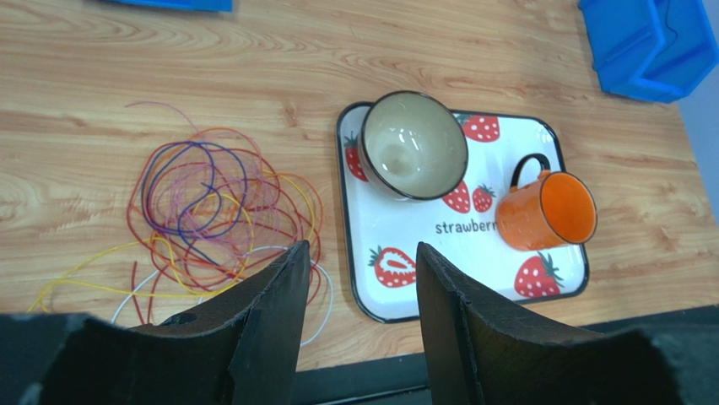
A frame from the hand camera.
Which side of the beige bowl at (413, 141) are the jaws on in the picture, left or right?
left
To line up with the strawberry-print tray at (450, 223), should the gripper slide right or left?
right
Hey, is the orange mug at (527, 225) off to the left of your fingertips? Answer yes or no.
no
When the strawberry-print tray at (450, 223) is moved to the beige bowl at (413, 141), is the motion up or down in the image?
up
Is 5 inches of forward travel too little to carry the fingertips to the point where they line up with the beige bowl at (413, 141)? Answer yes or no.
yes
